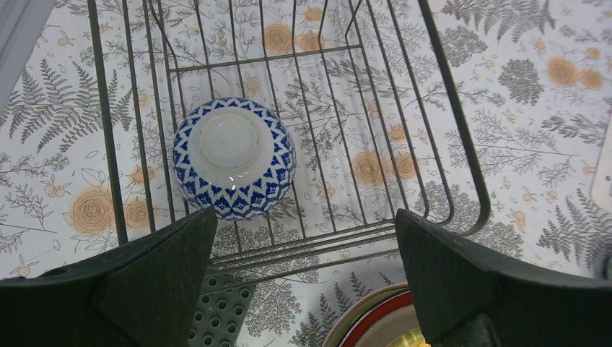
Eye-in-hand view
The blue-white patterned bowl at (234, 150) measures 0.101 meters across.
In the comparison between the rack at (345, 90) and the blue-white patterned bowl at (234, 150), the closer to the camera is the blue-white patterned bowl.
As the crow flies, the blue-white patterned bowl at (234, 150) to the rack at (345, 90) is 0.165 meters.
